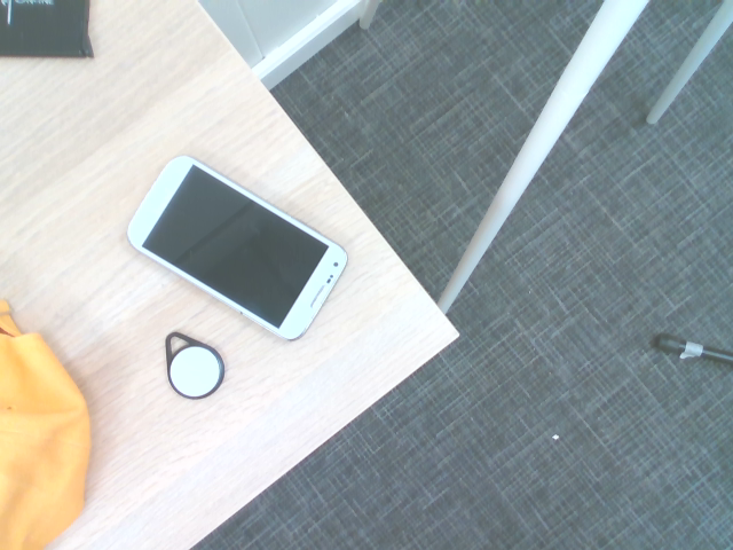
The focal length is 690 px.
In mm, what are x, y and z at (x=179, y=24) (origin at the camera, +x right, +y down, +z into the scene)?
(-124, -160, 458)

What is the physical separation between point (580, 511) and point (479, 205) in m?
0.526

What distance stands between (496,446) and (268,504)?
38.3 cm

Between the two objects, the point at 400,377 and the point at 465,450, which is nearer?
the point at 400,377

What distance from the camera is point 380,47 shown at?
3.953 feet

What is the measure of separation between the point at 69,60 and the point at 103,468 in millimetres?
264

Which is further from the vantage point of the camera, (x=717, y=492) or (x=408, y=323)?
(x=717, y=492)

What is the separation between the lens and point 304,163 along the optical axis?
0.453m

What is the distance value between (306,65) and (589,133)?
493 millimetres

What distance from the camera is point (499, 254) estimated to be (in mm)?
1160

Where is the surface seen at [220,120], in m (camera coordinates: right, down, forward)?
(-0.097, -0.097, 0.454)

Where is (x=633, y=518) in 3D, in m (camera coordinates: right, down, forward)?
(0.427, 0.402, 1.130)

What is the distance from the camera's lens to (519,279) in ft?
3.798

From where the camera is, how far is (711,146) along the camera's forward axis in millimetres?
1175

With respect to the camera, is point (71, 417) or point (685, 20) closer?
point (71, 417)

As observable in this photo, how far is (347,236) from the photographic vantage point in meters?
0.450

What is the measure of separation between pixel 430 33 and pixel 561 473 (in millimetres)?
770

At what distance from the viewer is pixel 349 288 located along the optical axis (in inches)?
17.64

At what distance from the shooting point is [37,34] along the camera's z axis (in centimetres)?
45.5

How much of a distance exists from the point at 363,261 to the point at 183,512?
195 mm

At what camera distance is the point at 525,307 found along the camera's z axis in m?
1.155
